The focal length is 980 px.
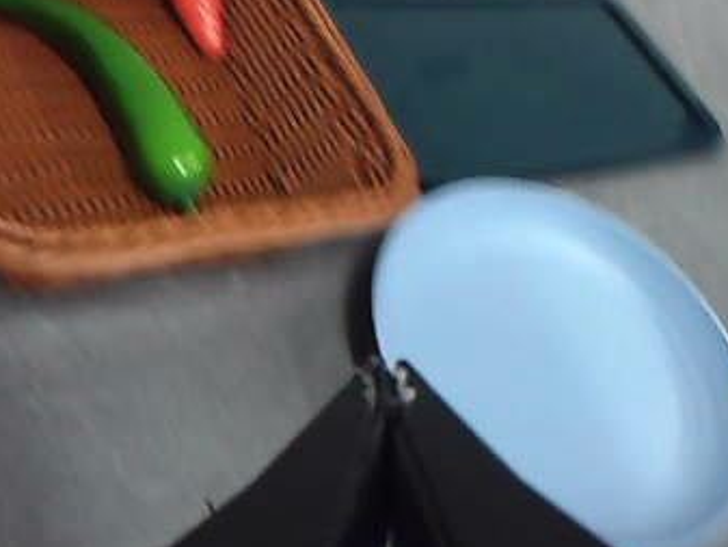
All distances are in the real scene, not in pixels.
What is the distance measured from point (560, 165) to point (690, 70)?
19.7 centimetres

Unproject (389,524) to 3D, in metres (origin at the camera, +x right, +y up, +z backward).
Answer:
(0.003, -0.030, -0.120)

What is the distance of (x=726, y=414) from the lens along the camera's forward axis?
48.2 cm

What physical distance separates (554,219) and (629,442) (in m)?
0.12

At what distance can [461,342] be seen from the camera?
461 millimetres

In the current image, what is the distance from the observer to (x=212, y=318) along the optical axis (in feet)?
1.37

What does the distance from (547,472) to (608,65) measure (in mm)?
327

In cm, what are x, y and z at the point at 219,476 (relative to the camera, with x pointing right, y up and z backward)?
(-5.4, -7.6, -38.0)

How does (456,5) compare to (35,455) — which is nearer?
(35,455)

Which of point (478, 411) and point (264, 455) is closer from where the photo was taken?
point (264, 455)

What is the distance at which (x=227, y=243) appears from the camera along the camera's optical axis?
0.37 meters

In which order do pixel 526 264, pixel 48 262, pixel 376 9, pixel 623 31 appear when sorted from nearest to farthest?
pixel 48 262, pixel 526 264, pixel 376 9, pixel 623 31

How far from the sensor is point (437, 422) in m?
0.11

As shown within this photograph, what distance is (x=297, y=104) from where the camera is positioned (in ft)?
1.53

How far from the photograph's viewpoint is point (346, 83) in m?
0.45

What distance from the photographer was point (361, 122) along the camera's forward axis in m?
0.44

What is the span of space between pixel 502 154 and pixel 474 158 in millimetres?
21

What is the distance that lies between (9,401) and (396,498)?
0.939 feet

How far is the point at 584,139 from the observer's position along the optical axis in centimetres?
59.5

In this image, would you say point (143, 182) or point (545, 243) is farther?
point (545, 243)

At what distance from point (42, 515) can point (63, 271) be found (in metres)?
0.08

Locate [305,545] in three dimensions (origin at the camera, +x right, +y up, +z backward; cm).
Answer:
(-0.5, -2.3, -8.6)

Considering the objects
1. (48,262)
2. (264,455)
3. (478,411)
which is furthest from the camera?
(478,411)
